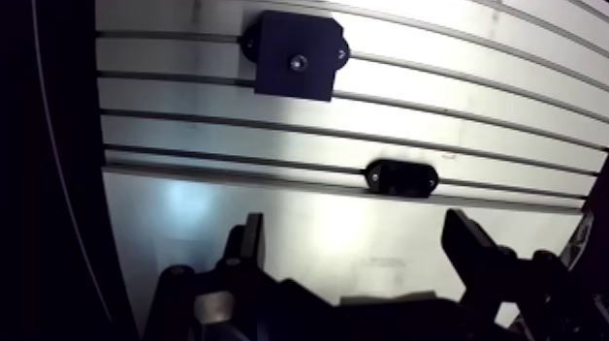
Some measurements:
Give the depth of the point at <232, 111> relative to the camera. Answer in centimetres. 42.8 cm
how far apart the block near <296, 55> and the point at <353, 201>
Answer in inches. 9.2 in
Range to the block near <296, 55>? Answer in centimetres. 32.7 cm
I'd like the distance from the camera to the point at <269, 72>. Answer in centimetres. 33.6 cm
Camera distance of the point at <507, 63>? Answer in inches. 16.1 in
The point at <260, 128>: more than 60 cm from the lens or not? No
